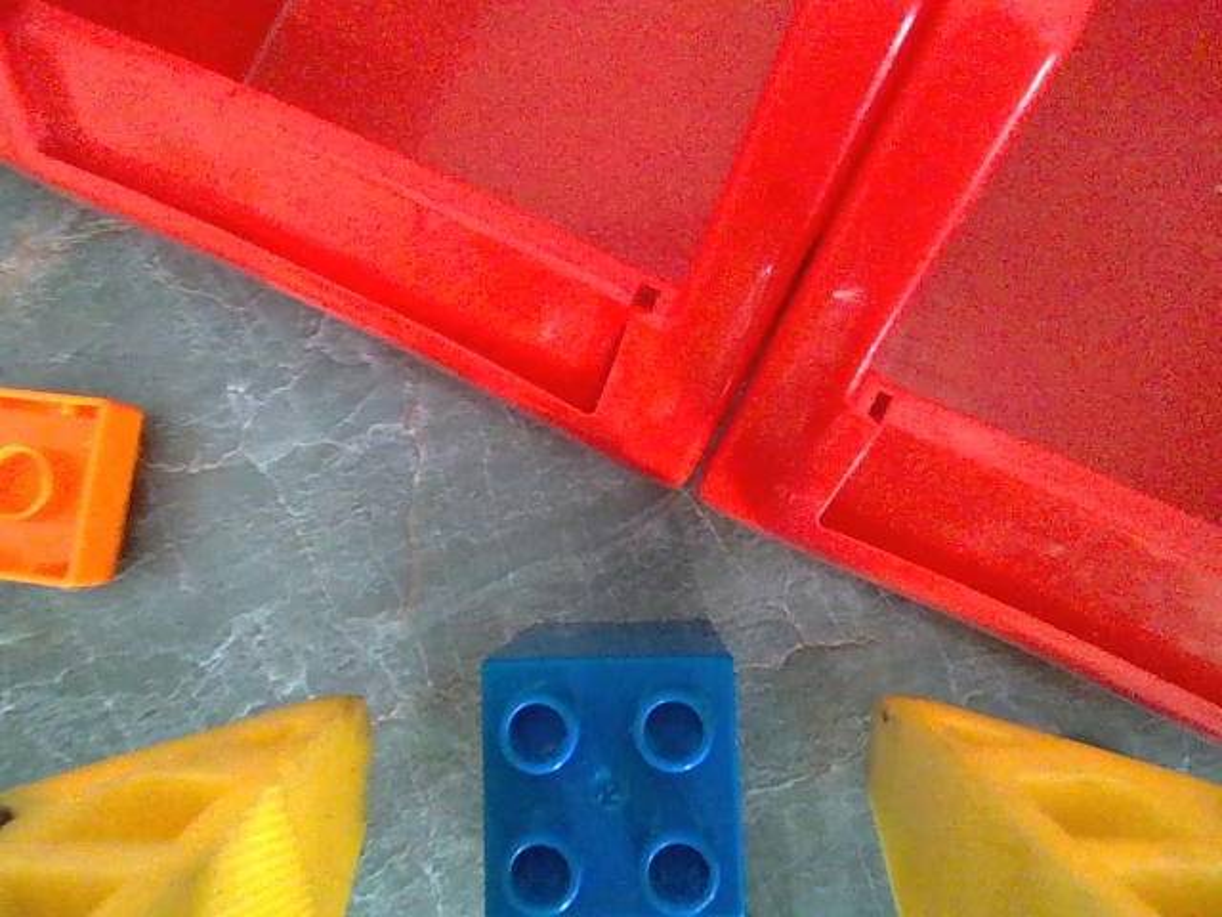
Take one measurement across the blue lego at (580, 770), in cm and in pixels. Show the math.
True size ≈ 3.1 cm
Opposite edges: (483, 772), (737, 769)
Apparent size = √((737 - 483)² + (772 - 769)²) = 254 px
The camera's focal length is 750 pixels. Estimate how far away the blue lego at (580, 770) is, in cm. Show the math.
Distance = focal length · true size / apparent size = 750 · 3.1 / 254 = 9.2 cm
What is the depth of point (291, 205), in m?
0.098
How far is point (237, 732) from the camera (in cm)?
7.9
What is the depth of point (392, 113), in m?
0.139
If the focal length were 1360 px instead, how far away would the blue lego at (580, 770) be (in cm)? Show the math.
Distance = focal length · true size / apparent size = 1360 · 3.1 / 254 = 16.6 cm
